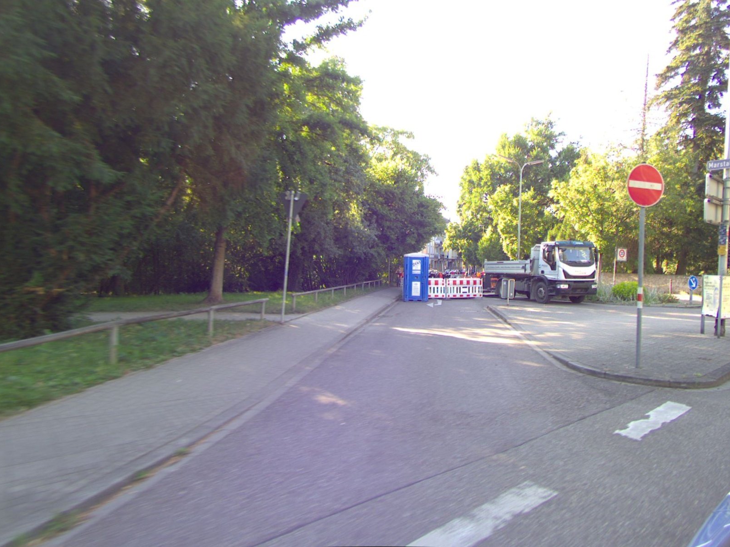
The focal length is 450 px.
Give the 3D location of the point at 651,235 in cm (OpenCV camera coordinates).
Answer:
(2207, -283, 3413)

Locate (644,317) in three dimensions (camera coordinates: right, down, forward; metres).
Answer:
(8.02, 1.20, 12.72)

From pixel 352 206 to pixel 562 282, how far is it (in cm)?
1356

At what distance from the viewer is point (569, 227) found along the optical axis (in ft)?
137

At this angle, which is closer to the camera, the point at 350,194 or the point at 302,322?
the point at 302,322

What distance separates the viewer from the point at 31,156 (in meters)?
6.83

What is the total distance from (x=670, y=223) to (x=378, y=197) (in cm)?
2132

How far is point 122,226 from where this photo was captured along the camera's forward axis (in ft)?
27.6

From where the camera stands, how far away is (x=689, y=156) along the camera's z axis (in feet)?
111

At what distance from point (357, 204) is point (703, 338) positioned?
1794 centimetres

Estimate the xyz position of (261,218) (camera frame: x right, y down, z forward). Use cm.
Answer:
(-314, -163, 1394)

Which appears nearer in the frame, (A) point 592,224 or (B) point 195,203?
(B) point 195,203

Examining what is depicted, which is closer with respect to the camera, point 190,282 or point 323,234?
point 323,234

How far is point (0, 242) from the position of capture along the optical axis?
753 cm

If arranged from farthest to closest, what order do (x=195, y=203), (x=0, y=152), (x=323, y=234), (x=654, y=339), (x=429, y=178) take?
(x=429, y=178)
(x=323, y=234)
(x=195, y=203)
(x=654, y=339)
(x=0, y=152)

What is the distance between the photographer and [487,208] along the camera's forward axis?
6613cm

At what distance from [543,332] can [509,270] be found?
13418 mm

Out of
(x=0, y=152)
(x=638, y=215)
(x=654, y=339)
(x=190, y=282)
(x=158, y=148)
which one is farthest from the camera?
(x=638, y=215)

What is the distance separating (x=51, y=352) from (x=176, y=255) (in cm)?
2048

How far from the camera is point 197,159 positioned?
33.7ft

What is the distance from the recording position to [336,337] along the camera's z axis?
961 cm

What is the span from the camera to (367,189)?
28529 millimetres

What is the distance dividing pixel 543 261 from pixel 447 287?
4.93 meters
